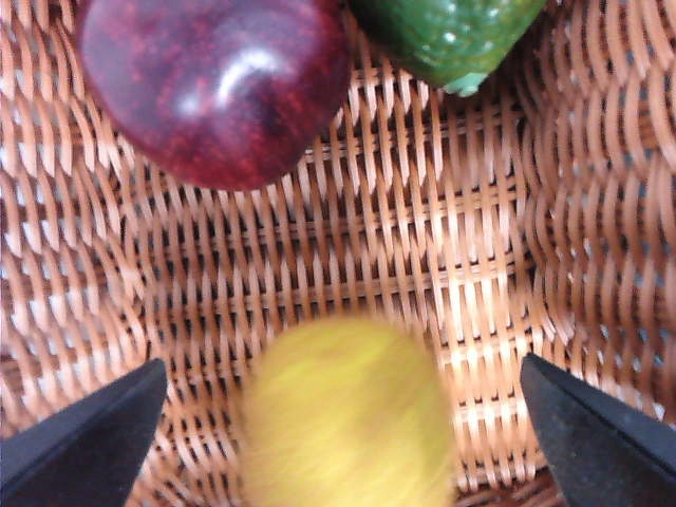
<question>What's the as-the-crow-flies distance from the green fruit near (450, 36) to the glossy dark red round fruit near (212, 86)?
A: 3.8 centimetres B: 5.4 centimetres</question>
<answer>B: 5.4 centimetres</answer>
<question>what is distance between pixel (530, 148) and pixel (293, 88)
A: 3.0 centimetres B: 12.8 centimetres C: 4.9 centimetres D: 7.9 centimetres</question>
<answer>D: 7.9 centimetres</answer>
<question>How distant is pixel (344, 166) from pixel (405, 36)?
A: 2.5 centimetres B: 5.1 centimetres C: 10.3 centimetres</question>
<answer>B: 5.1 centimetres</answer>
<question>Looking at this photo, what's the depth of the glossy dark red round fruit near (212, 86)?
A: 10.0 centimetres B: 23.9 centimetres C: 15.5 centimetres</question>
<answer>A: 10.0 centimetres</answer>
<question>How long would a straight line from pixel (538, 138) to pixel (315, 297) be?
A: 5.2 centimetres B: 13.9 centimetres C: 3.2 centimetres D: 8.5 centimetres</question>
<answer>D: 8.5 centimetres</answer>
<question>Compare the depth of the green fruit near (450, 36) and pixel (344, 166); which is closer to the camera?
A: the green fruit near (450, 36) B: pixel (344, 166)</question>
<answer>A: the green fruit near (450, 36)</answer>
